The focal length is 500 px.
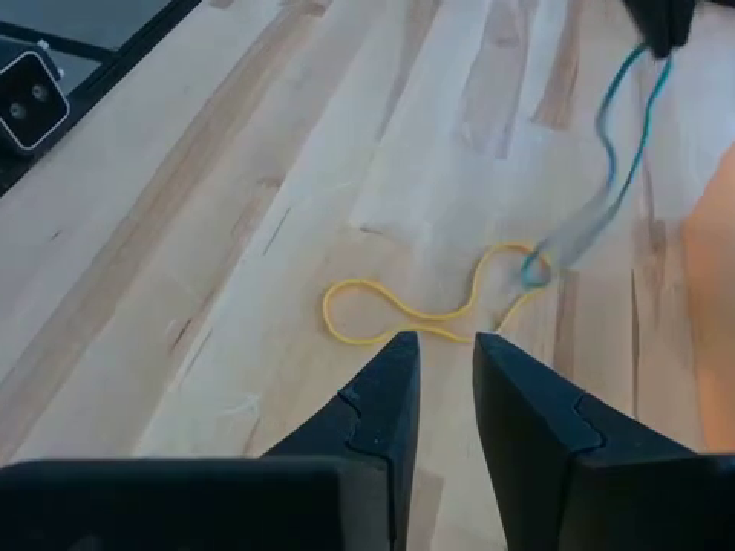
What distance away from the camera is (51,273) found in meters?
0.267

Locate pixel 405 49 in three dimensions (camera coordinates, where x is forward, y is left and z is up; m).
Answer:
(0.402, -0.031, 0.183)

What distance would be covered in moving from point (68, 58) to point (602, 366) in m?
0.402

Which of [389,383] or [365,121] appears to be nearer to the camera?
[389,383]

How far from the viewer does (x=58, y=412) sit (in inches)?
8.96

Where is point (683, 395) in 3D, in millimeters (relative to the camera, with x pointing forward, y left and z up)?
(247, -165, -63)

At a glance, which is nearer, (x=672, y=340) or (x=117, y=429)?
(x=117, y=429)

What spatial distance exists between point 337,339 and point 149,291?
9.9cm

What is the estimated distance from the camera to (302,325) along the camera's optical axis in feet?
0.846

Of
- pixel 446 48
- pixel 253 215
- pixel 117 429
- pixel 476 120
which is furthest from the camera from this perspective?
pixel 446 48

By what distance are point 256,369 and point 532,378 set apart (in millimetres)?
183

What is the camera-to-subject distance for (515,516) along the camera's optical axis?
0.262ft

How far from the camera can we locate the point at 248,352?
0.813 ft

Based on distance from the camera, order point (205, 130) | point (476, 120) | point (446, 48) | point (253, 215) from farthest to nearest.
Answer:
1. point (446, 48)
2. point (476, 120)
3. point (205, 130)
4. point (253, 215)

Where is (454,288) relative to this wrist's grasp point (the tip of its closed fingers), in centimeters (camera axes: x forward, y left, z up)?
(16.8, -2.9, 1.1)

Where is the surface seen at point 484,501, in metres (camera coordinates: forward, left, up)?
(0.214, -0.051, -0.099)

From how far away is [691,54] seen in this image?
0.434m

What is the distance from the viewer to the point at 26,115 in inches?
11.48

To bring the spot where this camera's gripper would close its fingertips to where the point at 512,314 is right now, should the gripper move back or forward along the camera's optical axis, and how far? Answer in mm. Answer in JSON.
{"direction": "forward", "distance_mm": 161}

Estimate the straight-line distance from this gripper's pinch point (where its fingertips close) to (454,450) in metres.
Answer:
0.135

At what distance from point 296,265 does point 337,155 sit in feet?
0.297

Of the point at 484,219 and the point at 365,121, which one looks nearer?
the point at 484,219

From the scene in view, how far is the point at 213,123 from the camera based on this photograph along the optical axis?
338mm

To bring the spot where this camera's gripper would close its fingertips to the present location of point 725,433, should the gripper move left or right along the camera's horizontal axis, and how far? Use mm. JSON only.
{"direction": "right", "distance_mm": 146}

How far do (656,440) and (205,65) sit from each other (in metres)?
0.388

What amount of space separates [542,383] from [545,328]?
0.199m

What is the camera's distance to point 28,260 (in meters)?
0.270
